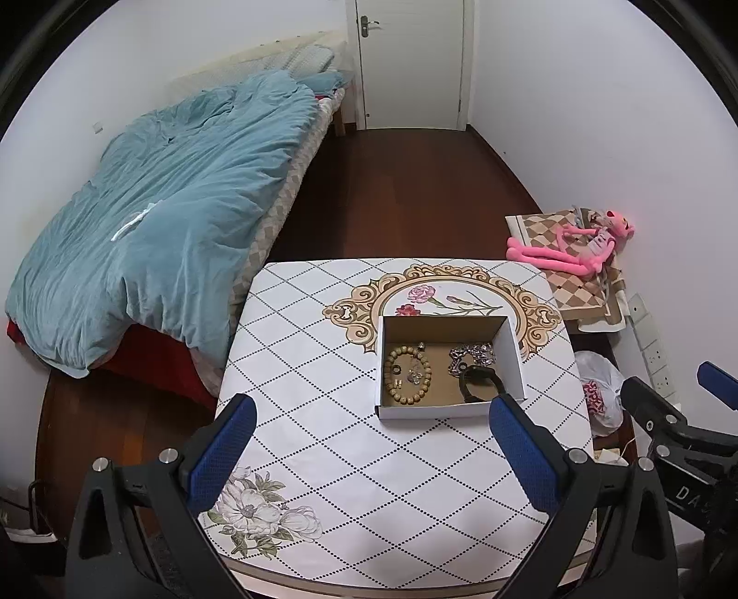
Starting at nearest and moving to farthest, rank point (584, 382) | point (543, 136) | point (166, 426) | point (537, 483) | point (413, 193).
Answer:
point (537, 483), point (584, 382), point (166, 426), point (543, 136), point (413, 193)

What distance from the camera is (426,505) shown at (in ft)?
0.942

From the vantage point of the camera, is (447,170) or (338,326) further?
(447,170)

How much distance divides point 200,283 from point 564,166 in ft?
4.481

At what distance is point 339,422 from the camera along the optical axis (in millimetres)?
356

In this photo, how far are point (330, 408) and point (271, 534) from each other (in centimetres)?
20.1

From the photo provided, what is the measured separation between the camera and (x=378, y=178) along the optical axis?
1517 millimetres

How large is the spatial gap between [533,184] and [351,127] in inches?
61.46

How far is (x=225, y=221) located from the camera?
1.464ft

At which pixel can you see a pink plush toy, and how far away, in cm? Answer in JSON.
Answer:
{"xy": [572, 249], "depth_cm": 81.8}

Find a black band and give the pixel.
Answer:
[477, 385]

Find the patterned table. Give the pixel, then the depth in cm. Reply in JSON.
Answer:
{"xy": [332, 461], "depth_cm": 32.7}

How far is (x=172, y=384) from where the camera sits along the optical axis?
0.533 metres

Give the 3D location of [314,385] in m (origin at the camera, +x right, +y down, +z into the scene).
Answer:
(-0.081, 0.102, 0.388)

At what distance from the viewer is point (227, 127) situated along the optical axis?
0.848 metres

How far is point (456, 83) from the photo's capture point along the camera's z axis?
161.8 cm

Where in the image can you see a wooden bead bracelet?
[427, 376]

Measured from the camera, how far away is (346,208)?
1.363 meters

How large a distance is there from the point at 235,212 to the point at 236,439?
0.500 m

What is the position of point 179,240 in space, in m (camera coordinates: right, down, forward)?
(-0.315, -0.120, 0.375)

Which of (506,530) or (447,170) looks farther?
(447,170)

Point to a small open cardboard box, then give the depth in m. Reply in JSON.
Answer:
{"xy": [510, 352], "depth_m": 0.338}

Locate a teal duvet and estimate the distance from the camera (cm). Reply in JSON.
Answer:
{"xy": [161, 221], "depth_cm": 37.2}
